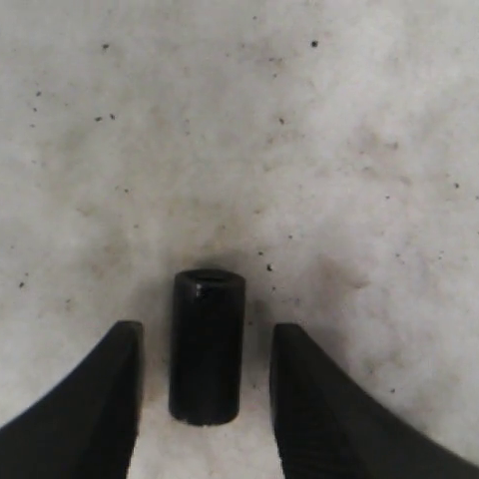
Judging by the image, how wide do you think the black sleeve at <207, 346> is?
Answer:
1.8 cm
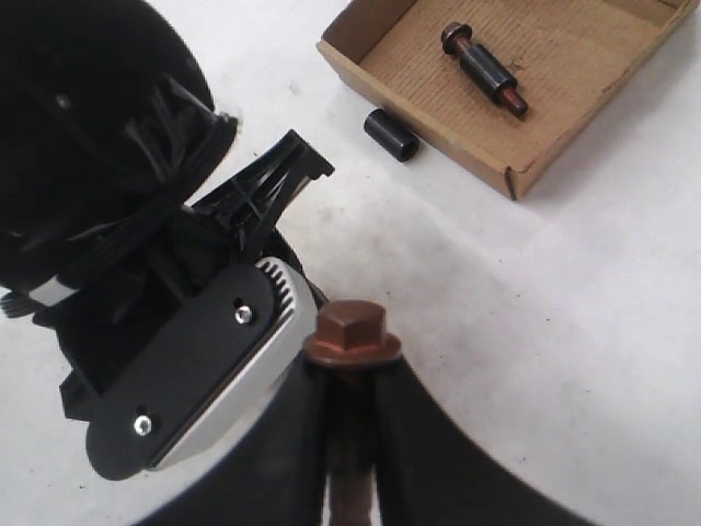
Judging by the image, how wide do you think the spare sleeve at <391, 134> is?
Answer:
1.9 cm
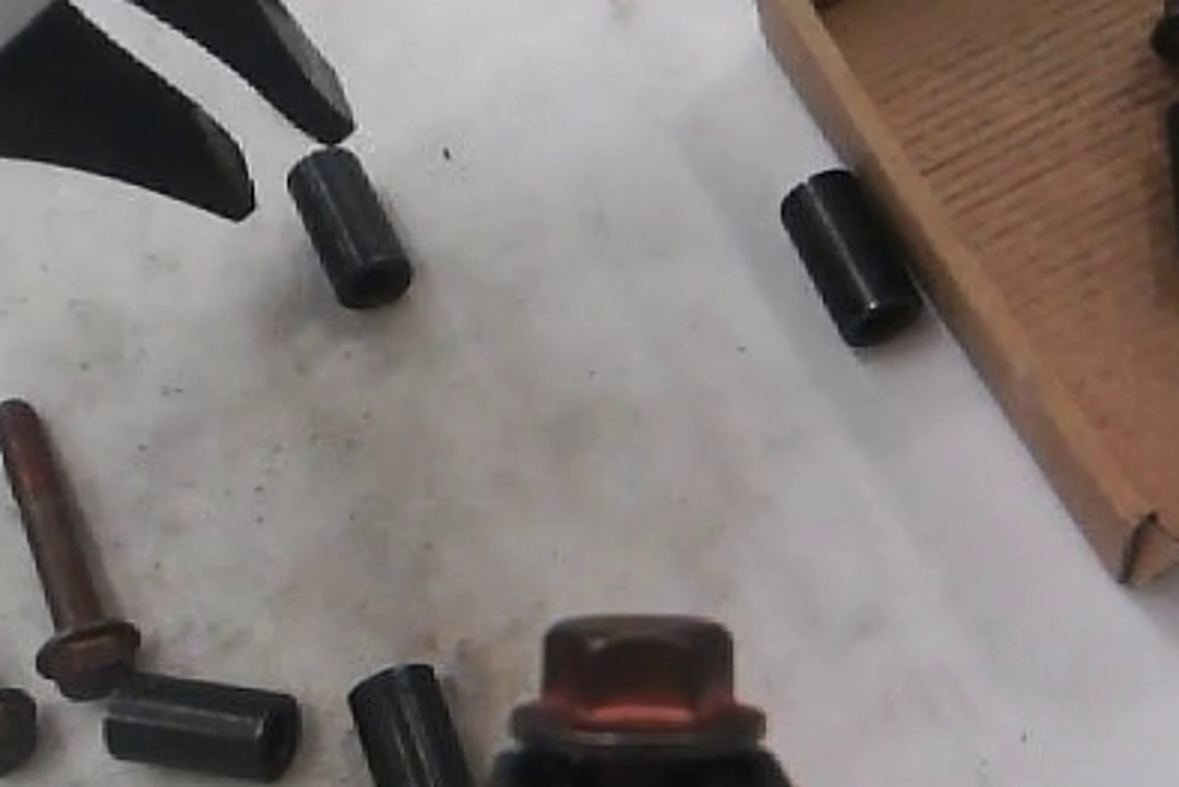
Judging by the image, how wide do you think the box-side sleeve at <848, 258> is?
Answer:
1.8 cm
